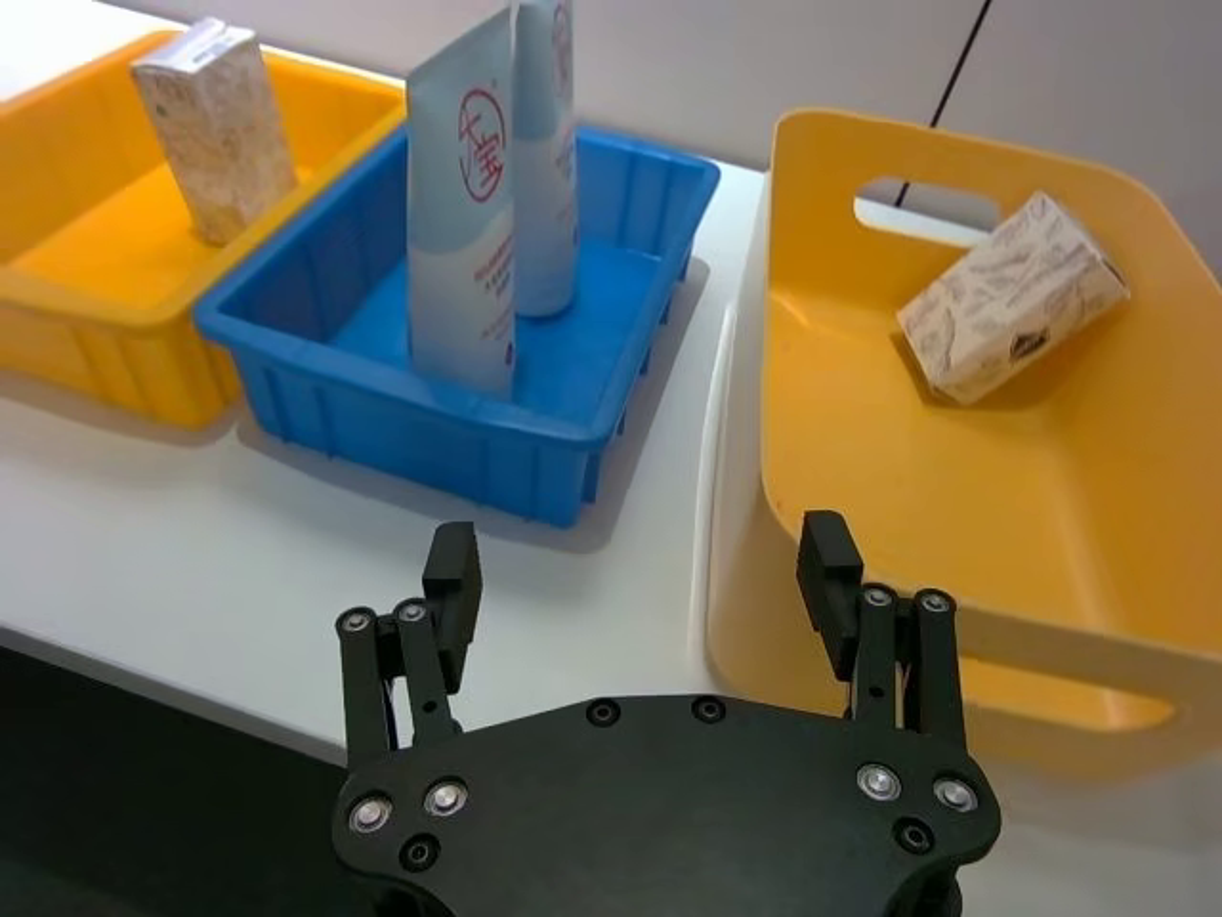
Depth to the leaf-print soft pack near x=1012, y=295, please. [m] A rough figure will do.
Maybe 0.38 metres.

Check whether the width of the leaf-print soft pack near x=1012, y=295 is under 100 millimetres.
yes

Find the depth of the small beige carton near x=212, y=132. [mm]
Depth: 379 millimetres.

